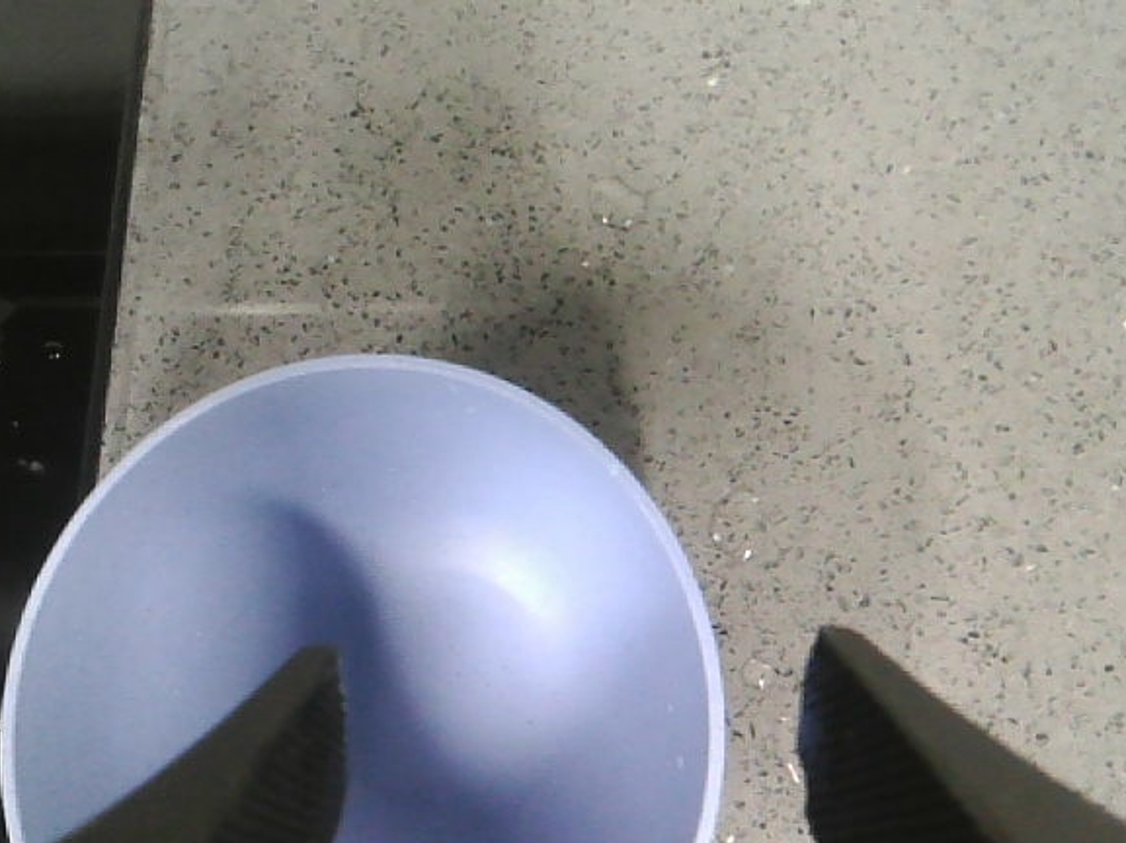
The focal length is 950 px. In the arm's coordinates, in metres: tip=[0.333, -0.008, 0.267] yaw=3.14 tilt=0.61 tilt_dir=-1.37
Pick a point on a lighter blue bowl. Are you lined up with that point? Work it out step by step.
Lighter blue bowl: pixel (401, 512)
Spot straight below the gripper: (648, 693)
Gap right in the image ≈ -0.065 m
Gap up in the image ≈ 0.049 m
Image right, in the arm's axes = (cos(yaw), sin(yaw)) = (cos(3.14), sin(3.14)) = (-1.000, 0.002)
Image up, in the arm's axes = (-sin(yaw), cos(yaw)) = (-0.002, -1.000)
Move = gap right × image right + gap up × image up = -0.065 × (-1.000, 0.002) + 0.049 × (-0.002, -1.000) = (0.065, -0.049) m
New position = tip + move = (0.333, -0.008) + (0.065, -0.049) = (0.398, -0.057) m
Distance to move = √(0.065² + (-0.049)²) = 0.081 m
Lined up (within 0.02 m)? 0.081 ≥ 0.02, so no
